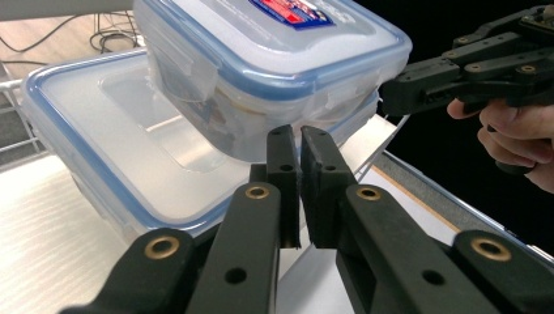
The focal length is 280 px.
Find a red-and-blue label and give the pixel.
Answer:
(293, 11)

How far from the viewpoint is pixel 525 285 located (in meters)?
0.051

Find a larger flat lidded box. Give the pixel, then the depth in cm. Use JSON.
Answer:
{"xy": [98, 131], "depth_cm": 12.7}

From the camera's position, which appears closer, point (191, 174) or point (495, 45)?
point (191, 174)

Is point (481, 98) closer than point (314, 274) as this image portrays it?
Yes

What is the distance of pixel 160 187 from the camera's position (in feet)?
0.383

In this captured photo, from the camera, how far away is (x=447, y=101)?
6.66 inches

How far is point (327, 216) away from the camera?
0.084 metres

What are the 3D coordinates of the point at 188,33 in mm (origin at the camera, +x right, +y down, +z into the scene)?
(-34, -48, 110)

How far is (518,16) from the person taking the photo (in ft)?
0.626

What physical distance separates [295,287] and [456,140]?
85.0cm

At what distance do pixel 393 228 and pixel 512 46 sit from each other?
0.193 metres

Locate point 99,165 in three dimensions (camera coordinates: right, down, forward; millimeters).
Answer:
(-73, 3, 116)

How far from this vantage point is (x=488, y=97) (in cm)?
16.7

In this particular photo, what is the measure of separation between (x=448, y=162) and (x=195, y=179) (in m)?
1.093

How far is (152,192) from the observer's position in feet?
0.375

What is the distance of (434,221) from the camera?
519 mm

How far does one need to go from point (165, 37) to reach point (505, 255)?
13.5 centimetres

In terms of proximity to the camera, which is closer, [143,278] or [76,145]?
[143,278]
